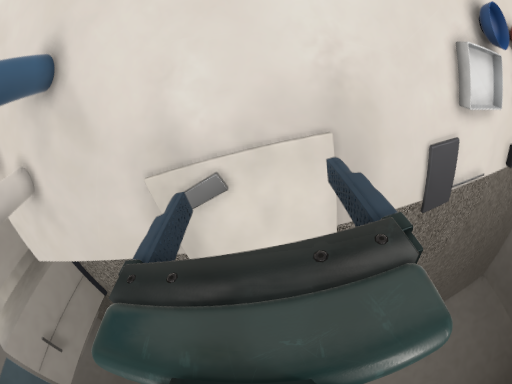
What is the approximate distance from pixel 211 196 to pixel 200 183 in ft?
0.08

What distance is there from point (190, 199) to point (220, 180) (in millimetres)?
56

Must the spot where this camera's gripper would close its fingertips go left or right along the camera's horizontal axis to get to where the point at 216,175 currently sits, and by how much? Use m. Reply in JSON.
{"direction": "left", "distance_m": 0.052}

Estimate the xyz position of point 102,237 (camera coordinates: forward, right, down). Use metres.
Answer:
(0.353, -0.340, 0.101)

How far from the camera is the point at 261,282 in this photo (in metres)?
0.06

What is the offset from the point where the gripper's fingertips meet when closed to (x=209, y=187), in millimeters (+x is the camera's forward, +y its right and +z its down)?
(122, -63, -2)

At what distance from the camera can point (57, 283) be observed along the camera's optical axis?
1.43 metres

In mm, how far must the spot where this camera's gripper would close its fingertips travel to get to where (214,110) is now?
138

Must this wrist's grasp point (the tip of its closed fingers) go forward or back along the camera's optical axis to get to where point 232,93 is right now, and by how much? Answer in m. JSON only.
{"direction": "forward", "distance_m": 0.073}

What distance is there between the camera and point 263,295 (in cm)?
5.1

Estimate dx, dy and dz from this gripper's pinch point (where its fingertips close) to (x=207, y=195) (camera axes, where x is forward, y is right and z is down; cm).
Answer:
(12.8, -6.8, 0.9)

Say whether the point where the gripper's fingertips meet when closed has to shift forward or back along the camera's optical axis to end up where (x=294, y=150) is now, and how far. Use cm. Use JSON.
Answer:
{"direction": "forward", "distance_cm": 10.4}

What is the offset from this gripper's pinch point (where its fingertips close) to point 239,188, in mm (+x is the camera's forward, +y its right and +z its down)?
(132, -23, -1)

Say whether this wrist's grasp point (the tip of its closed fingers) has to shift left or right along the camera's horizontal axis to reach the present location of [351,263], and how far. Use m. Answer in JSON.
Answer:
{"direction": "right", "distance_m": 0.028}

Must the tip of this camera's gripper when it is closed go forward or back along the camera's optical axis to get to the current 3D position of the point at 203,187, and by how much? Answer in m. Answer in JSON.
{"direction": "forward", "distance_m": 0.122}

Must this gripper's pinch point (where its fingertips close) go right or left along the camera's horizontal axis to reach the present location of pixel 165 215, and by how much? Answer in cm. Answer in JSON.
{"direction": "left", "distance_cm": 6.0}

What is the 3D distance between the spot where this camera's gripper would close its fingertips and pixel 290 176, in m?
0.13

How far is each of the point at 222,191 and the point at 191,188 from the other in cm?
4.5

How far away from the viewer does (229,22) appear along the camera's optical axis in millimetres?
179

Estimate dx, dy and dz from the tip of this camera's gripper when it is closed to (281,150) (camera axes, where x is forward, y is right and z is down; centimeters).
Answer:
(10.4, 3.3, -4.9)
